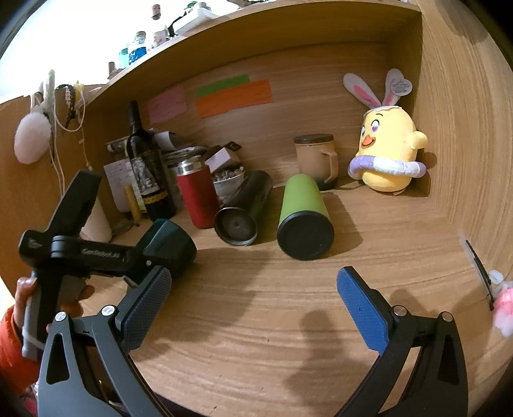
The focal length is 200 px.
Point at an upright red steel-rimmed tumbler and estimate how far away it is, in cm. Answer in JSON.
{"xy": [194, 192], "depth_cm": 32.9}
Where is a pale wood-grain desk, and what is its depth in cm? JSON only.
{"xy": [256, 337], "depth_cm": 14.8}
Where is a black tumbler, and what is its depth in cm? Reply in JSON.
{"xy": [247, 205], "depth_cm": 27.9}
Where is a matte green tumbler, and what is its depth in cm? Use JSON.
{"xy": [303, 218], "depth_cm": 20.6}
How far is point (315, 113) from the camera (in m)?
0.417
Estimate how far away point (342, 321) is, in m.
0.142
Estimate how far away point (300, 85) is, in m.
0.393
